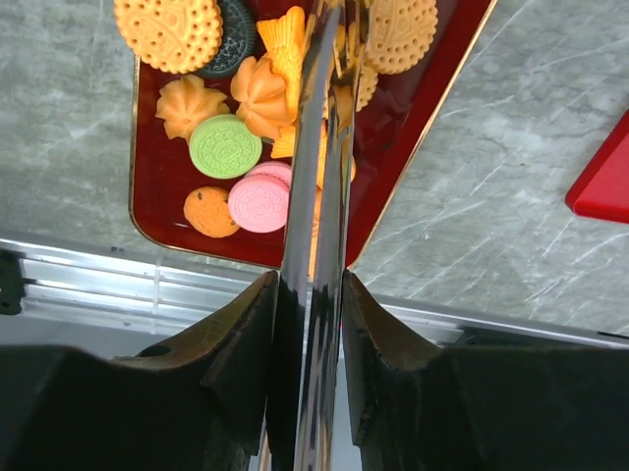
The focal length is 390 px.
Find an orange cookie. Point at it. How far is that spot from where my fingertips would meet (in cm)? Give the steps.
Where the fingertips would meet: pixel (307, 281), depth ≈ 14.9 cm
Orange cookie: pixel (206, 211), depth ≈ 27.3 cm
Forward = object depth - fingertip depth = 27.3 - 14.9 = 12.4 cm
Right of the fingertips ≈ -7.6 cm
Down from the fingertips ≈ -3.4 cm
Distance = √(forward² + right² + down²) = √(12.4² + (-7.6)² + (-3.4)²) = 14.9 cm
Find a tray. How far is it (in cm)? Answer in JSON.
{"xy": [391, 127], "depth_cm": 24.9}
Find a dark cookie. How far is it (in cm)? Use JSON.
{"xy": [239, 33], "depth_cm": 19.8}
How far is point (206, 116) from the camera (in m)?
0.227
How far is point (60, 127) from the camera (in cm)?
24.0
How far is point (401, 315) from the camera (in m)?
0.377
